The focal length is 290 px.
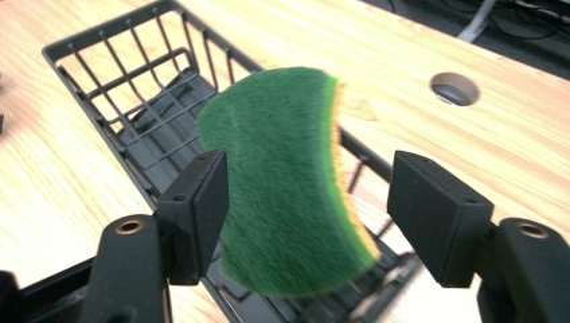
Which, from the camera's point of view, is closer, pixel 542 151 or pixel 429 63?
pixel 542 151

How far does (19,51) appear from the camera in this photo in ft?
1.11

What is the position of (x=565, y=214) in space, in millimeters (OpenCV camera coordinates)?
(218, 41, 225)

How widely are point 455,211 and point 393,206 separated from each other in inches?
1.18

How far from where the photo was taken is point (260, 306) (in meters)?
0.18

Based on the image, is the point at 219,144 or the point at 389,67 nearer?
the point at 219,144

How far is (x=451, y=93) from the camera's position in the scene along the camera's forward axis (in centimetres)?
31.2

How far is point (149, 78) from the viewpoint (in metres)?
0.31

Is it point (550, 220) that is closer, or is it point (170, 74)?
point (550, 220)

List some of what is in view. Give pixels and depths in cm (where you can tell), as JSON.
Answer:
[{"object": "basket", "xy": [123, 41]}, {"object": "sponge", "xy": [289, 189], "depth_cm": 12.0}]

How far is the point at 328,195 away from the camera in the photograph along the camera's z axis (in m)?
0.11

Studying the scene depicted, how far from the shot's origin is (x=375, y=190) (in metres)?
0.24

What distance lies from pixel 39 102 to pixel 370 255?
0.35 meters

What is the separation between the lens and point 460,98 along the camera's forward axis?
1.008ft

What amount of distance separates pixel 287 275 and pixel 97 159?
222 millimetres

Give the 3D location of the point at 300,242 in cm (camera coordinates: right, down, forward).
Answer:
(0.6, 3.3, 11.7)

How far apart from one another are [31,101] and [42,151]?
0.238 ft

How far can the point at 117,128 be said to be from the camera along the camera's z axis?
10.86 inches
